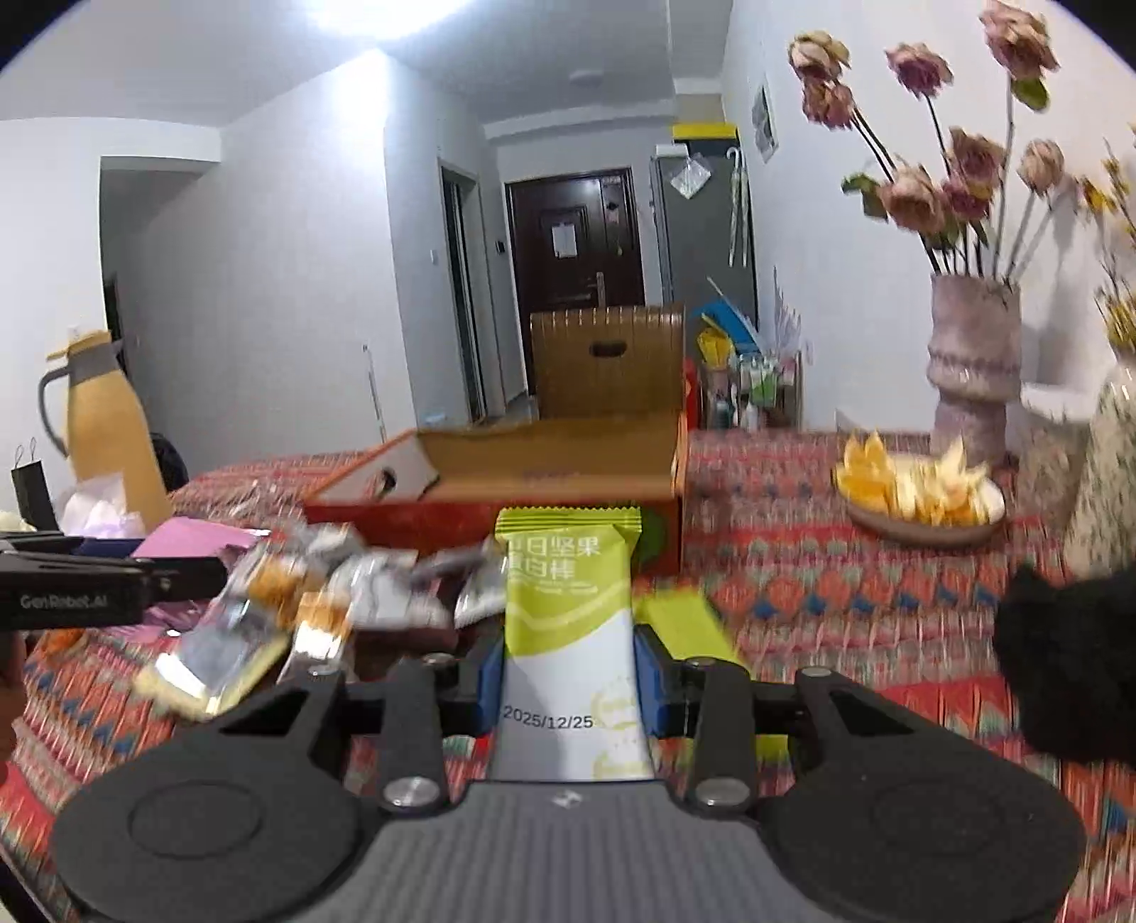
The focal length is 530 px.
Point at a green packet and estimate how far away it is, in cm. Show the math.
Position in the image: (569, 559)
Edges: (507, 581), (630, 581)
Size in the image = 630 - 507 = 123 px
Actual size ≈ 3.3 cm
Distance from the camera = focal length × actual size / size in the image = 530 × 3.3 / 123 = 14.2 cm
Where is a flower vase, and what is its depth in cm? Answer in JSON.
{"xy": [976, 338], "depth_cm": 43.8}
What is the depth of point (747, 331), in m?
2.284
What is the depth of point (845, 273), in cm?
122.2
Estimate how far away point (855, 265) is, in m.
1.131
